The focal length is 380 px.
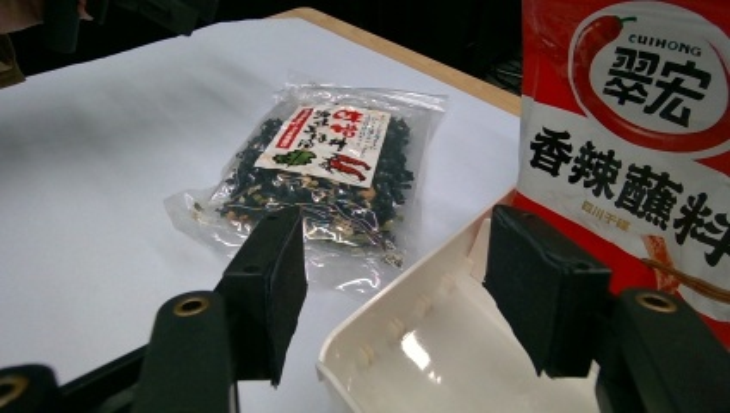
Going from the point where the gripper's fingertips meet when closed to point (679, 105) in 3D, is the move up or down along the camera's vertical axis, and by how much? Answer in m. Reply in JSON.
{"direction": "up", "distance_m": 0.048}

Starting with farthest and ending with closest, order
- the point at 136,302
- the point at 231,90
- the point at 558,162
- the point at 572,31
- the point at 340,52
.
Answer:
the point at 340,52 → the point at 231,90 → the point at 136,302 → the point at 558,162 → the point at 572,31

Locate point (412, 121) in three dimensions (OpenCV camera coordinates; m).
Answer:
(0.049, -0.088, 0.386)

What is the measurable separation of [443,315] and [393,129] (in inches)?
7.57

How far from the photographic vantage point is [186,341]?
5.7cm

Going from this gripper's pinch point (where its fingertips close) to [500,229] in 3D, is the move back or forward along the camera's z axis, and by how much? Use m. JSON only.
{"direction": "back", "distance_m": 0.020}

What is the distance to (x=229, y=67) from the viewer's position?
0.497 m

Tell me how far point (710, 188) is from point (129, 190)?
15.61 inches

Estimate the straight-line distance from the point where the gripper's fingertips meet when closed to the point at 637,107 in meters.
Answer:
0.138

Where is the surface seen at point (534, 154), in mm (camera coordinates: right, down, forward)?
(104, -32, 229)

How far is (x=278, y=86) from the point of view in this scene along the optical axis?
0.465m

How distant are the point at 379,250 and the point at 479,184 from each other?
0.427 ft

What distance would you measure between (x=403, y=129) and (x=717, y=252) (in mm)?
261

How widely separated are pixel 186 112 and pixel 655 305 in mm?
455

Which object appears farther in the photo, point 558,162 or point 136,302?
point 136,302

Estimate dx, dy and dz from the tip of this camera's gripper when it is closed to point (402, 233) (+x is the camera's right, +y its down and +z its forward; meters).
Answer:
(0.020, 0.014, 0.174)

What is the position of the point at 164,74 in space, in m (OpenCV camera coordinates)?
(-0.259, -0.171, 0.482)

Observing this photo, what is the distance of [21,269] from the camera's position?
27.7 cm

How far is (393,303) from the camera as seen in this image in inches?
8.60

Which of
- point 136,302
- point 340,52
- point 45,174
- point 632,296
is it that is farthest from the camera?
point 340,52

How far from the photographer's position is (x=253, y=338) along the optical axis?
0.235 feet

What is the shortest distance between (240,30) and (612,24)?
555 millimetres

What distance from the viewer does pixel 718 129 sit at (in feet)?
0.465

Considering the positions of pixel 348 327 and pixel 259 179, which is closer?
pixel 348 327

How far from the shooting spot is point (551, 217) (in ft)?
0.753

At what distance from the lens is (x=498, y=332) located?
0.244 meters

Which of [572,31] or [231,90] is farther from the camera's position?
[231,90]
